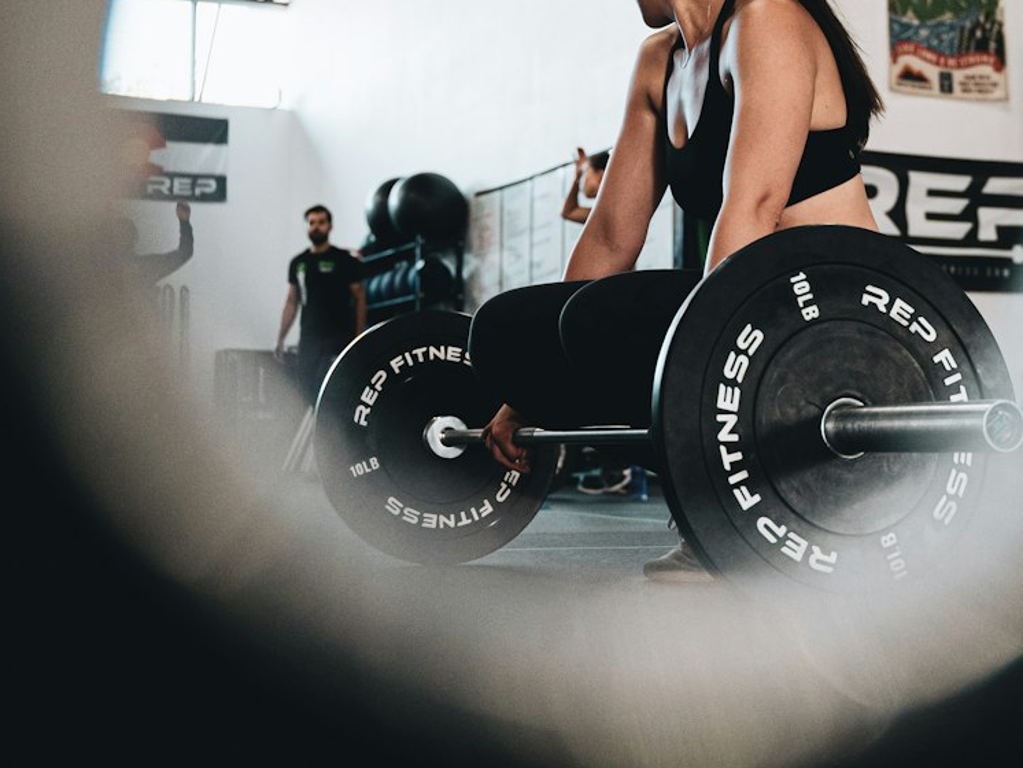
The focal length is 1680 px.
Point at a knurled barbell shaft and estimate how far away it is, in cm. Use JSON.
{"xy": [835, 429], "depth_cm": 221.1}
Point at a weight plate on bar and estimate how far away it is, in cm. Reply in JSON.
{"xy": [786, 388], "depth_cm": 223.8}
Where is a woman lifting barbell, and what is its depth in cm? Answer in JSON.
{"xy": [689, 136], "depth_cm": 307.0}
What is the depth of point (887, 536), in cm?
224.5
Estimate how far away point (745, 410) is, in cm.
219.7
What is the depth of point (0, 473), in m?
1.331
